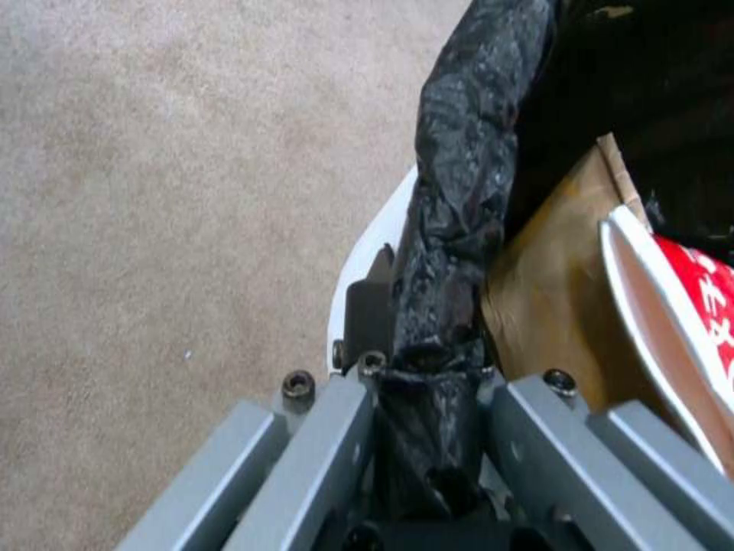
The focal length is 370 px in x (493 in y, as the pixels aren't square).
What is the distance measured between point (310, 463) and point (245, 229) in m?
0.52

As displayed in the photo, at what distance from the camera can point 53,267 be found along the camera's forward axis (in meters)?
0.44

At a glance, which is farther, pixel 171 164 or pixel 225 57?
pixel 225 57

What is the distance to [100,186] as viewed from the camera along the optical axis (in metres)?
0.50

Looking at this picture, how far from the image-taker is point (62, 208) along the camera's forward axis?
0.47 meters

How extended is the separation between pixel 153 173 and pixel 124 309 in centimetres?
16.4

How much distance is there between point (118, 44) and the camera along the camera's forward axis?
600 millimetres

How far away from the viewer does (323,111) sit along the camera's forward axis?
2.400 ft

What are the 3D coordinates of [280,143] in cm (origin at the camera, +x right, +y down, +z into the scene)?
(-14.9, -16.8, 65.5)

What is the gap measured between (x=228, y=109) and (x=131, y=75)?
0.475 feet

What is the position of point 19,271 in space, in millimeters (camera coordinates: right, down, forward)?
(-393, 0, 422)

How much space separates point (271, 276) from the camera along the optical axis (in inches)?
21.49

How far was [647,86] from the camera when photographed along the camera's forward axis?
164mm

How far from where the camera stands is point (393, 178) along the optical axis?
736 mm

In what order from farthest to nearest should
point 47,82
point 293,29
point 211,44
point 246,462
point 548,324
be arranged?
point 293,29, point 211,44, point 47,82, point 548,324, point 246,462

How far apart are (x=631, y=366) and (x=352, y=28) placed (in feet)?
2.93

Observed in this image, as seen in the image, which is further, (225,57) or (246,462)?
(225,57)

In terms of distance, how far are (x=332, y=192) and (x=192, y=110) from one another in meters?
0.25

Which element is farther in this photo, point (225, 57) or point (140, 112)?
point (225, 57)

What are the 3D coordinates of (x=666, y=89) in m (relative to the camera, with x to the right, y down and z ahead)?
(0.130, -0.059, 0.162)

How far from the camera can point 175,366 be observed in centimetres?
44.8

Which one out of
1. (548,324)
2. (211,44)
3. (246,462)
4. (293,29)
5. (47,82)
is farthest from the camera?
(293,29)

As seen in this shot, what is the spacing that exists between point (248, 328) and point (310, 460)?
45.6 centimetres
